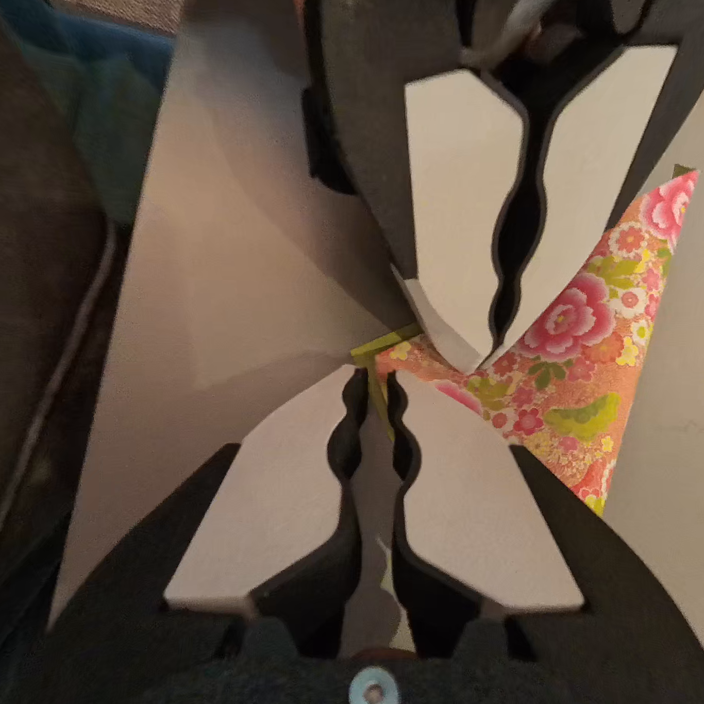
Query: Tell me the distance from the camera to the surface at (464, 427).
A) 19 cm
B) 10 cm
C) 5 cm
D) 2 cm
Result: B) 10 cm
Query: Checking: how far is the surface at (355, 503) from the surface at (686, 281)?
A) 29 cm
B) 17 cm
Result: B) 17 cm
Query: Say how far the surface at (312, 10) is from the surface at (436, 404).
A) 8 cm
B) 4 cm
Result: A) 8 cm
